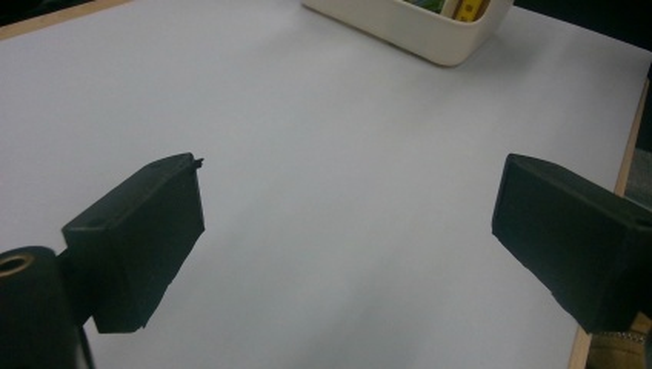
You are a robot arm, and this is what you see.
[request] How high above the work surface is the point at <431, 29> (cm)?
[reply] 3.7 cm
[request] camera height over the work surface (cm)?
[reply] 18.1 cm
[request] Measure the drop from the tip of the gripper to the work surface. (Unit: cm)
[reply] 10.1 cm
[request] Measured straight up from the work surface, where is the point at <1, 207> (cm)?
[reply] 0.0 cm
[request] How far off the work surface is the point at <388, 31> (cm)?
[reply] 1.7 cm
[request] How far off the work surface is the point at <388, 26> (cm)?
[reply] 2.2 cm
